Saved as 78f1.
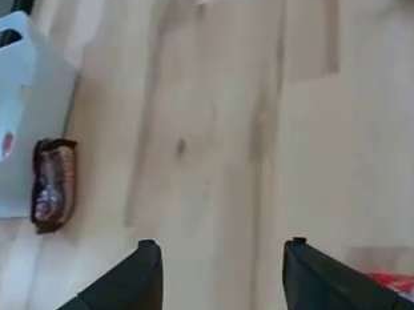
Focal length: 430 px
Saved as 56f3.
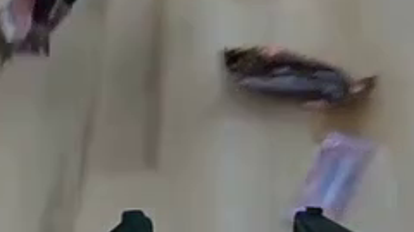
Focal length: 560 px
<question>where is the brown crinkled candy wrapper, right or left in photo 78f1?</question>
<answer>left</answer>
